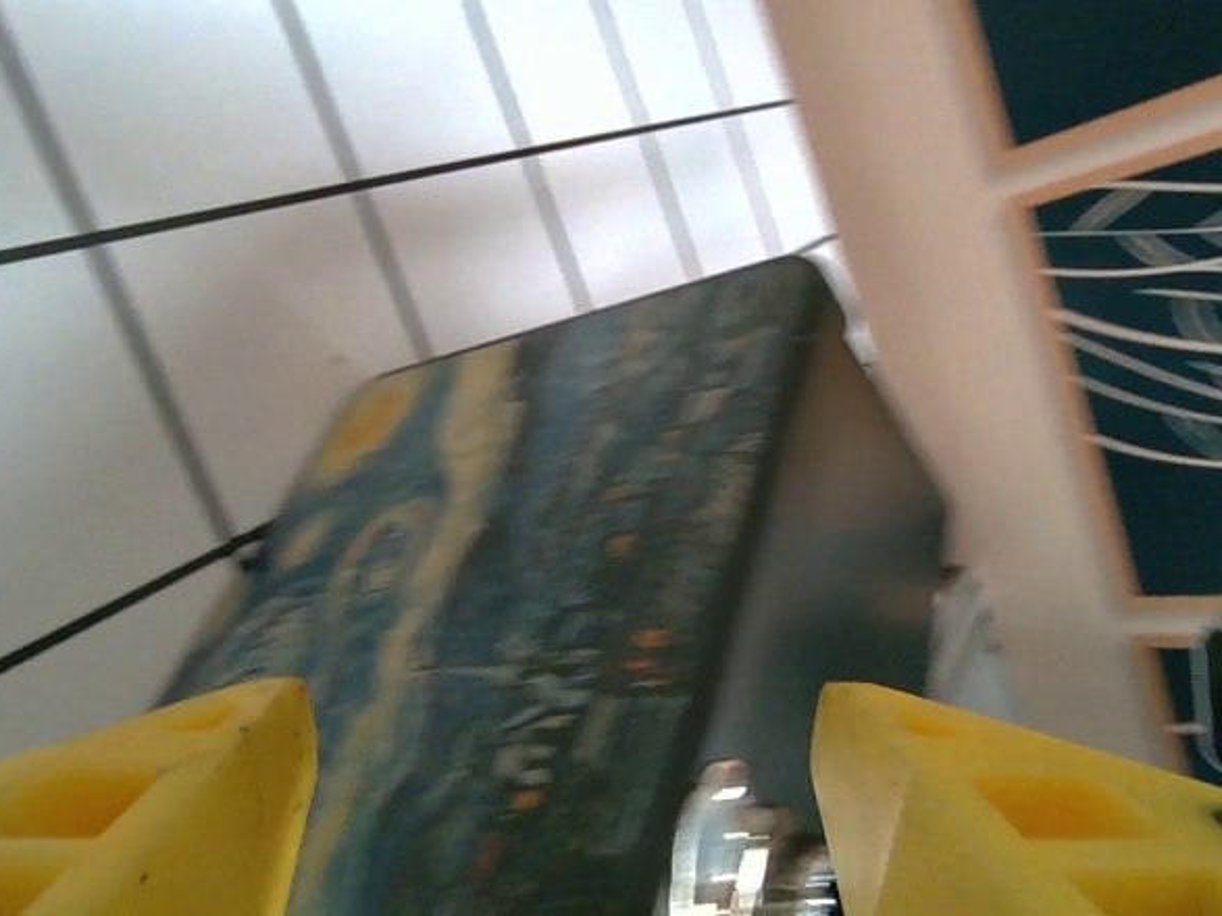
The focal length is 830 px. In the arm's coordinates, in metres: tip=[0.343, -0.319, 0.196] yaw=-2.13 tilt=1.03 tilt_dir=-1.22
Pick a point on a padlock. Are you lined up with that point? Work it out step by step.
Padlock: pixel (733, 864)
Going straight down, the gripper lands at: (67, 681)
Offset right in the image ≈ 0.039 m
Offset up in the image ≈ -0.021 m
Image right, in the arm's axes = (cos(yaw), sin(yaw)) = (cos(-2.13), sin(-2.13)) = (-0.531, -0.848)
Image up, in the arm's axes = (-sin(yaw), cos(yaw)) = (0.848, -0.531)
Move = offset right × image right + offset up × image up = 0.039 × (-0.531, -0.848) + (-0.021) × (0.848, -0.531) = (-0.039, -0.022) m
Target = tip + move = (0.343, -0.319) + (-0.039, -0.022) = (0.304, -0.341) m
Distance to move = √((-0.039)² + (-0.022)²) = 0.045 m
Lined up (within 0.02 m)? 0.045 ≥ 0.02, so no
